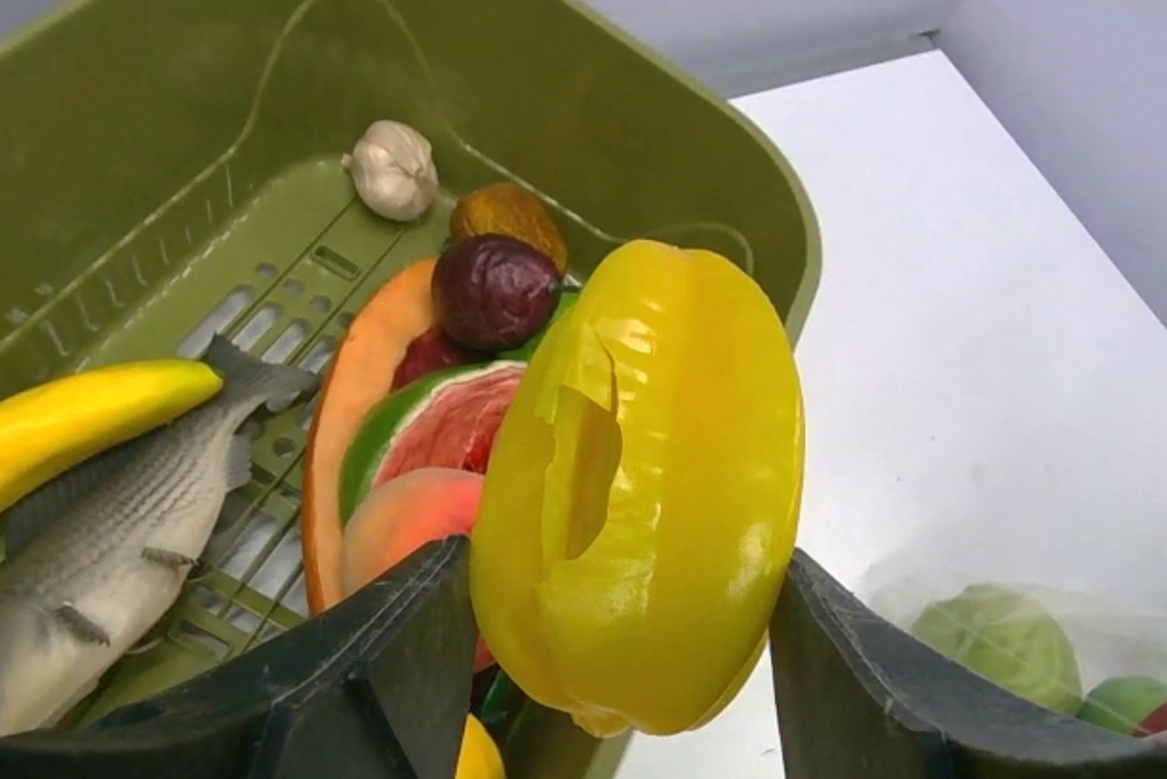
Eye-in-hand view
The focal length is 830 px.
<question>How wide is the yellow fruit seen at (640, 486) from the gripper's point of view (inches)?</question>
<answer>2.1 inches</answer>
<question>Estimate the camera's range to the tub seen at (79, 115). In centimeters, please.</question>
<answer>30.4 centimeters</answer>
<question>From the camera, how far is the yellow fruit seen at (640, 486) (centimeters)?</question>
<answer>12.8 centimeters</answer>
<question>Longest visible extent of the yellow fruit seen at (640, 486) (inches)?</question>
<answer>3.5 inches</answer>
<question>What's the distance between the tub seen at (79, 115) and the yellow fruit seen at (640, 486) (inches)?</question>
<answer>12.0 inches</answer>
